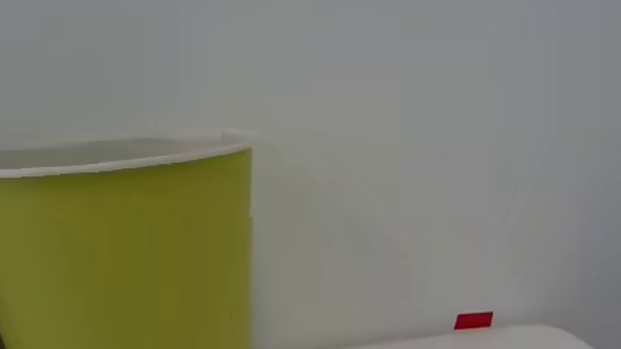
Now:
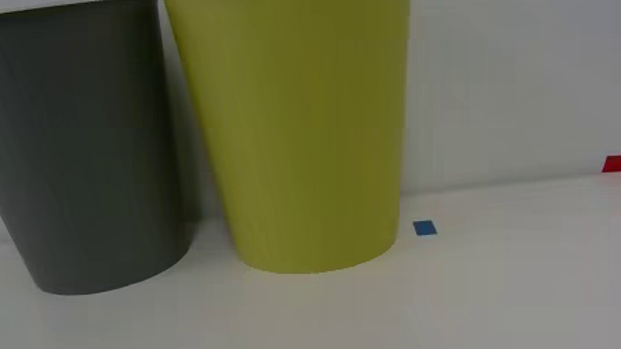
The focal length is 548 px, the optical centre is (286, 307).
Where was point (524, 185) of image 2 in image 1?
[380, 346]
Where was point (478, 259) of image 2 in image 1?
out of view
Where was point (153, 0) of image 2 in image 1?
out of view
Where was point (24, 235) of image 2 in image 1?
out of view
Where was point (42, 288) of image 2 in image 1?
out of view
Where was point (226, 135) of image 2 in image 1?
[23, 342]
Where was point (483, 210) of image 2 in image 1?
out of view
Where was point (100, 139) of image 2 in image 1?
out of view
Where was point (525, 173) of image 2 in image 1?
[381, 331]
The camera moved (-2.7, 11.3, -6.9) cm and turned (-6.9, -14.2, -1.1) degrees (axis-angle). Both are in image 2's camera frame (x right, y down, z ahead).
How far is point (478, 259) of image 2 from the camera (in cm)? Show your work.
In image 1: out of view, so can't triangulate
Estimated depth ≈ 45.5 cm
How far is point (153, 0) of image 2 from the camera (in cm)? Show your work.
In image 1: out of view, so can't triangulate
Estimated depth ≈ 44.1 cm
